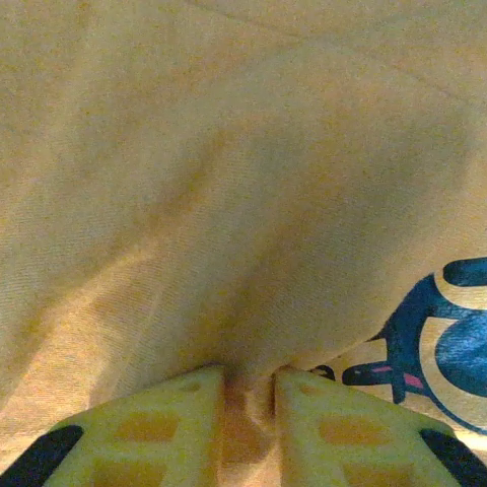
how far sideways is the yellow cloth at (169, 187) from the tool tip
(in centimetres) Round it. Answer: left by 2 cm
Along the viewing direction, how far away is the yellow cloth at (169, 187)? (in centimetres) Round it. Answer: 9 cm
vertical offset, wrist-cam image, gripper line to the yellow cloth at (169, 187)
(in centimetres) Round it. Answer: up by 4 cm
